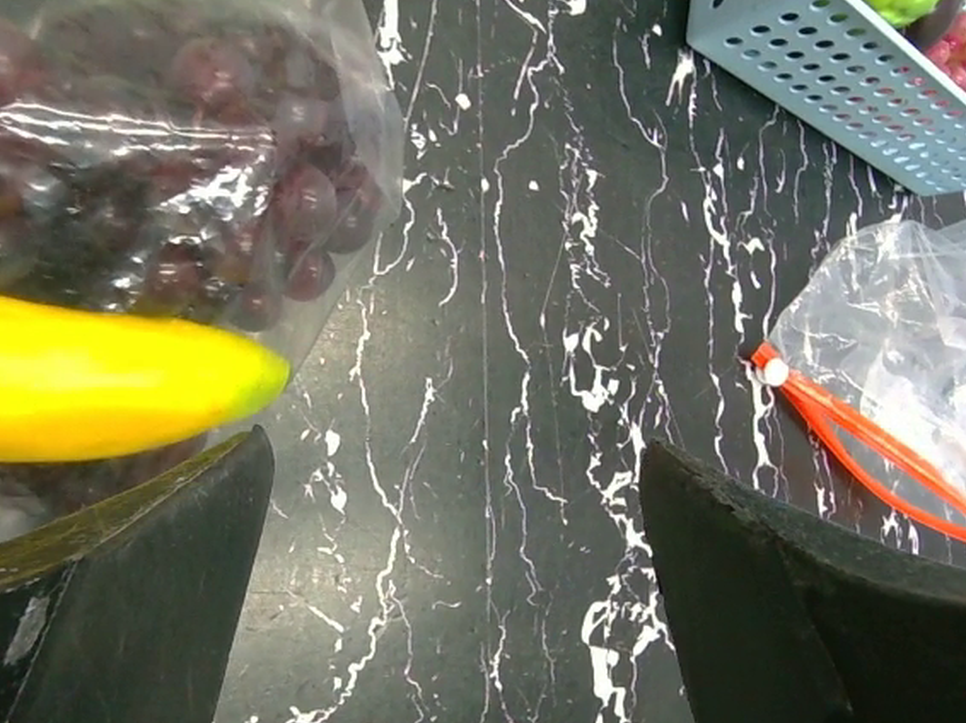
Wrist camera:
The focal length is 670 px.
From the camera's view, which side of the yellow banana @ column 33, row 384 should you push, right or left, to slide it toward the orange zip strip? left
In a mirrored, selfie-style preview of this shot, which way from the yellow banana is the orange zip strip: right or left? left
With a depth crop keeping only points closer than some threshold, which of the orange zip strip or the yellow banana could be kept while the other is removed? the yellow banana
